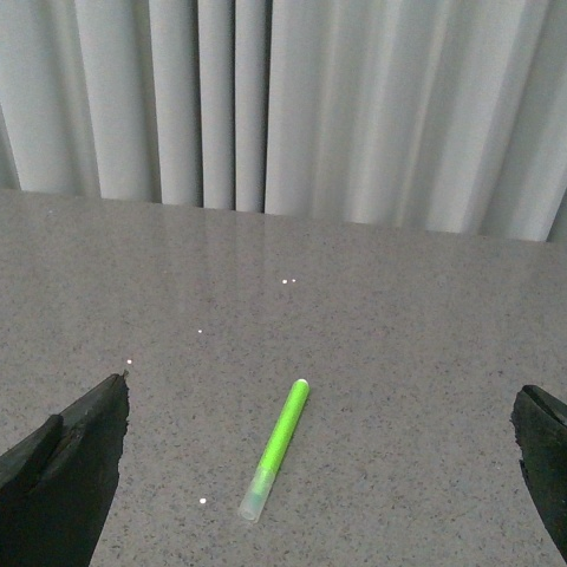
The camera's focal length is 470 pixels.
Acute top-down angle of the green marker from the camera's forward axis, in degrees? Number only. 17
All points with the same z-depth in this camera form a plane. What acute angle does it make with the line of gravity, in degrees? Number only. 32
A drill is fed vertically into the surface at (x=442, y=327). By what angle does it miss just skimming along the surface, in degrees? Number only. 90
